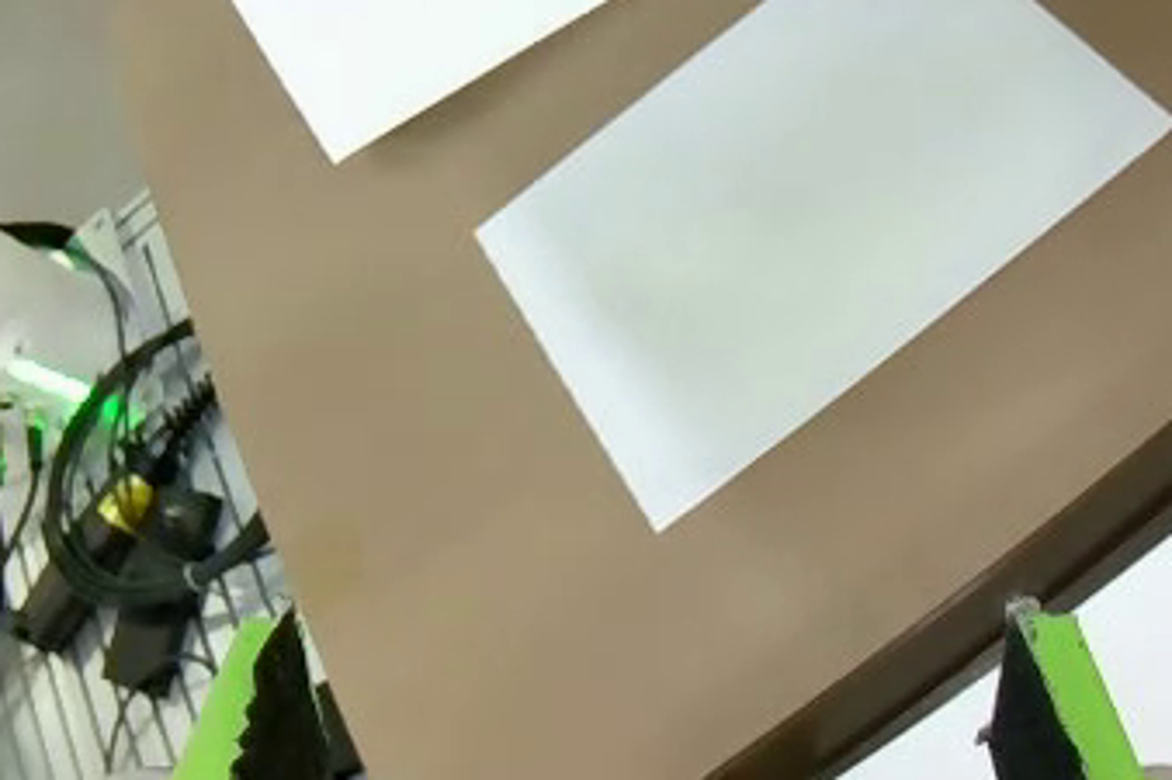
Input: How much length does the paper located at 802,199 have? Answer in inches. Spell it out.
Output: Twelve inches.
Input: What is the depth value of the paper located at 802,199? Answer in inches. Spell it out.
Output: Twenty-three inches.
